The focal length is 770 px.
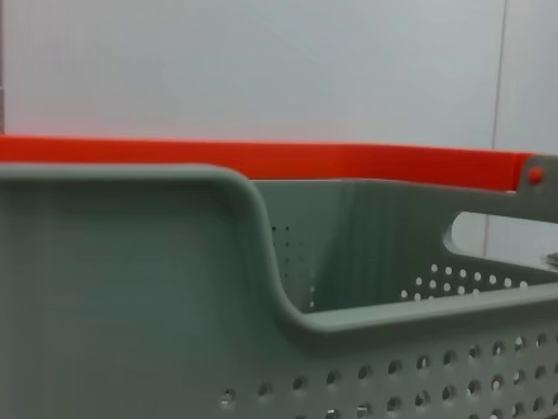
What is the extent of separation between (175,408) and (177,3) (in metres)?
0.328

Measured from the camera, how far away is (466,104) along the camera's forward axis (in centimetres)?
61.3

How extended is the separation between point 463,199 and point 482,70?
185 mm

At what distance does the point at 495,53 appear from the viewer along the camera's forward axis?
2.051 feet

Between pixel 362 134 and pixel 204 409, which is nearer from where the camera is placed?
pixel 204 409

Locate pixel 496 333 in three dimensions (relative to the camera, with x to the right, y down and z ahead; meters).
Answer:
(0.063, 0.036, 0.229)

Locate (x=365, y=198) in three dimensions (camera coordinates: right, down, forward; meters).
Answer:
(0.057, -0.008, 0.514)

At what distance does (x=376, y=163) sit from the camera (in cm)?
51.6

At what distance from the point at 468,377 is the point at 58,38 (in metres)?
0.291

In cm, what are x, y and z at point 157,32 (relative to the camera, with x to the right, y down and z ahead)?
(-7.0, -10.3, 44.7)

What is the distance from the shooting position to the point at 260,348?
182 mm

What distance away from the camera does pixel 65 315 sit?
0.509 ft

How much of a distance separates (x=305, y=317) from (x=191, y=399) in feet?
0.107

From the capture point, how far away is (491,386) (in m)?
0.233

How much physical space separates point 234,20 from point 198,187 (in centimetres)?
33.3

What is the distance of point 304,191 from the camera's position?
50.0cm

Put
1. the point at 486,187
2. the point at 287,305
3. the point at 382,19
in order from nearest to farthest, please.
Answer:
the point at 287,305
the point at 486,187
the point at 382,19

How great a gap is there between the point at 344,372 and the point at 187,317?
49 mm

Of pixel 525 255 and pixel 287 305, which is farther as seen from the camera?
pixel 525 255

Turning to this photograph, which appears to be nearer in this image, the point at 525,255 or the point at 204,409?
the point at 204,409

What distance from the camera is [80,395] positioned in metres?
0.159

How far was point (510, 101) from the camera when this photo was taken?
0.645 metres

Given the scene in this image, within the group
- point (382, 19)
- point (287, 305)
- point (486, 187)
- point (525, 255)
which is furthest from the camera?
point (525, 255)
